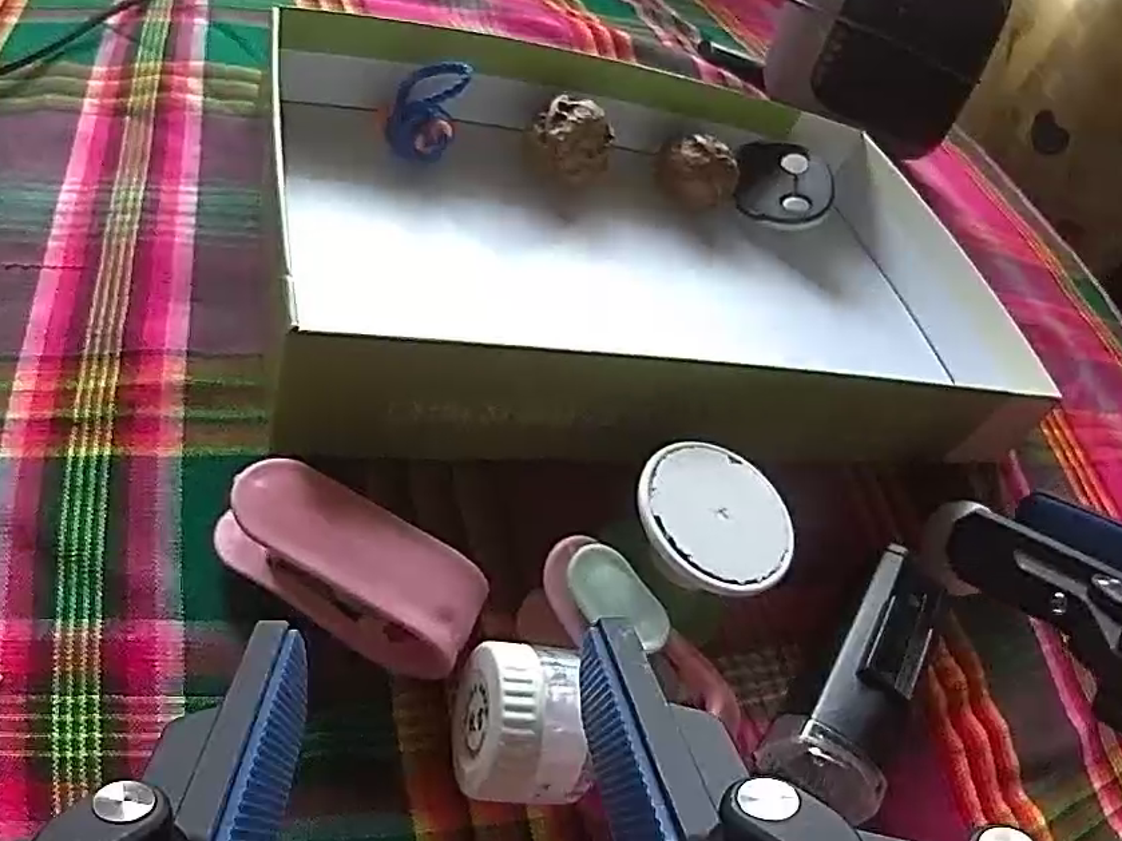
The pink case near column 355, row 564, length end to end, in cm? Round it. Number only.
5
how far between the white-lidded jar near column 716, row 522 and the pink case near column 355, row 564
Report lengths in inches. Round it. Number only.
3
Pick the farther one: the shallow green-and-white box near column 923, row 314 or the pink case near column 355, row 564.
shallow green-and-white box
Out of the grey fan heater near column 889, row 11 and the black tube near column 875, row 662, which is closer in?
black tube
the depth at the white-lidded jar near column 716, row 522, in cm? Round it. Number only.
15
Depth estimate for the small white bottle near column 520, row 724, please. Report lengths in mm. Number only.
120
